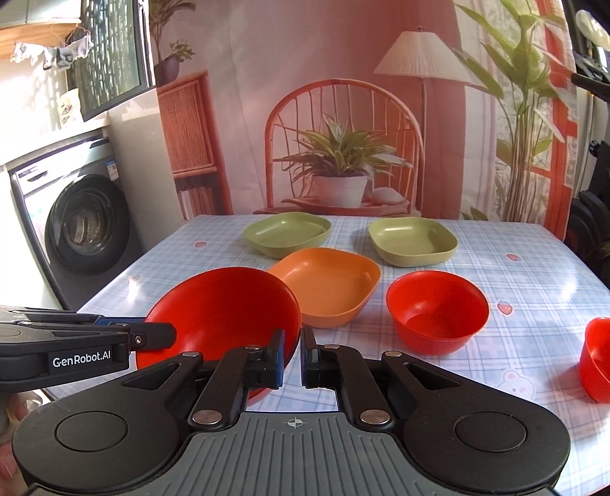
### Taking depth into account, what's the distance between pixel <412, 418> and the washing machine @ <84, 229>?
approximately 1.630 meters

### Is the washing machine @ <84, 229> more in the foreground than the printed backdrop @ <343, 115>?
no

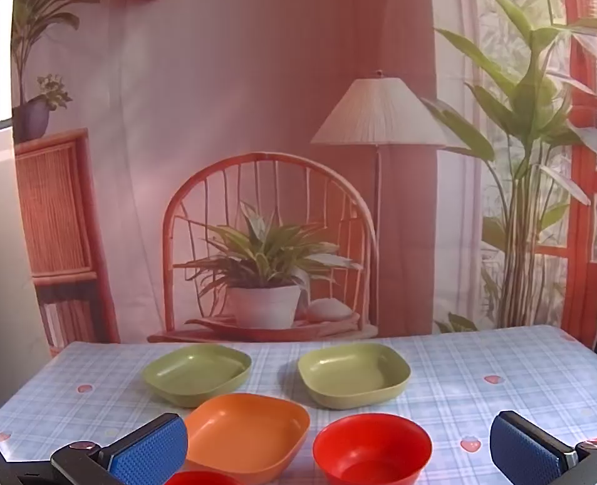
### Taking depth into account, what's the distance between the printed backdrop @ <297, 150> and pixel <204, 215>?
approximately 0.211 meters

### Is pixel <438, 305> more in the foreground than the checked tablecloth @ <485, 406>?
no

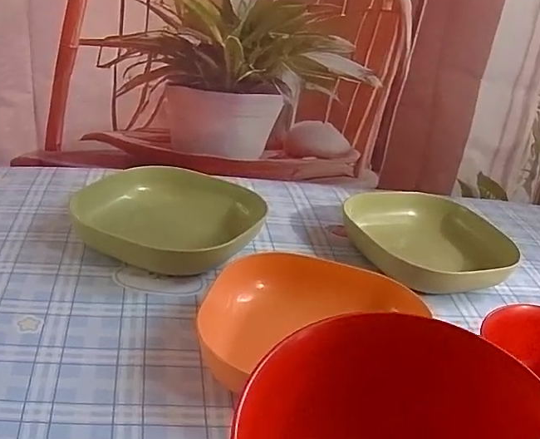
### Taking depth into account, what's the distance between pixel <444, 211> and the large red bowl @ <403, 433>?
approximately 0.431 meters

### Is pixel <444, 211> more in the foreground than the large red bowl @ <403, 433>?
no

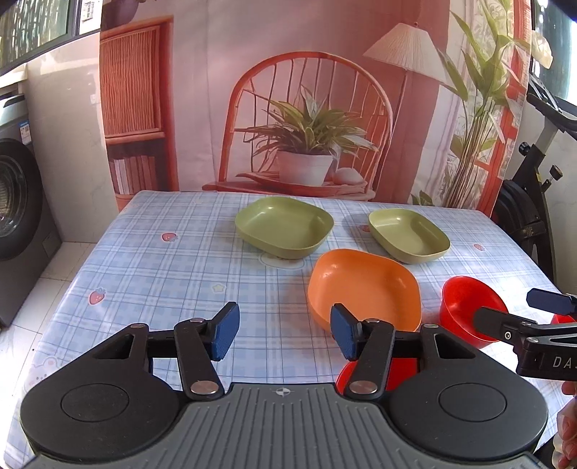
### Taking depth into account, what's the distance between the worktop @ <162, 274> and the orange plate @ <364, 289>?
approximately 0.283 meters

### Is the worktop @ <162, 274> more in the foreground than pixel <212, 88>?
yes

